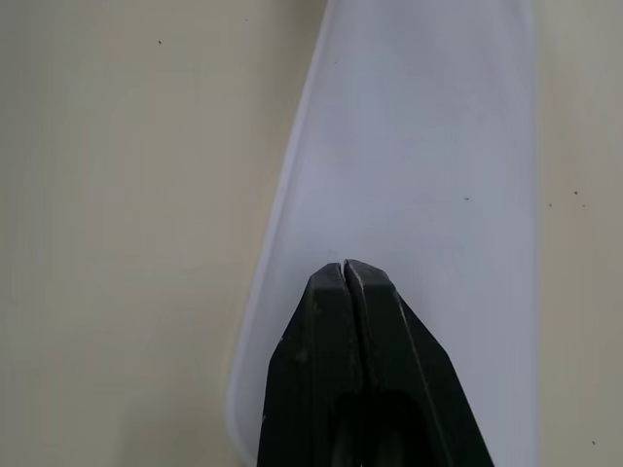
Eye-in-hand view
depth of point (315, 107)
Answer in centimetres. Answer: 12.5 cm
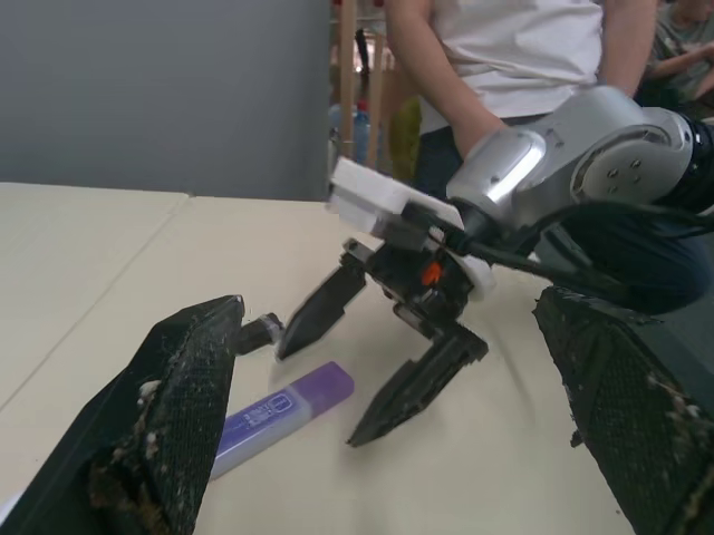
depth of point (277, 441)
Answer in centimetres. Answer: 24.5 cm
